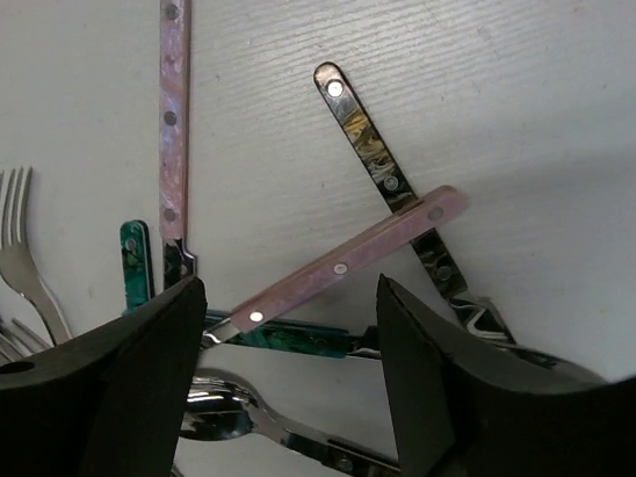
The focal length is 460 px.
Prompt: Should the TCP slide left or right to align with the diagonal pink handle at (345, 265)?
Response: right

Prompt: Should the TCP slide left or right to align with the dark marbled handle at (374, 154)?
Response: right

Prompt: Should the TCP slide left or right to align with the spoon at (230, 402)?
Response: left

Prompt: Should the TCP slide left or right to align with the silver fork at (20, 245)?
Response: left

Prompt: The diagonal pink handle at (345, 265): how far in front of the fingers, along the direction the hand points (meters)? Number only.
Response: 0.038

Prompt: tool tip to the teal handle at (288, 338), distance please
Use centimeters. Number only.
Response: 7.8

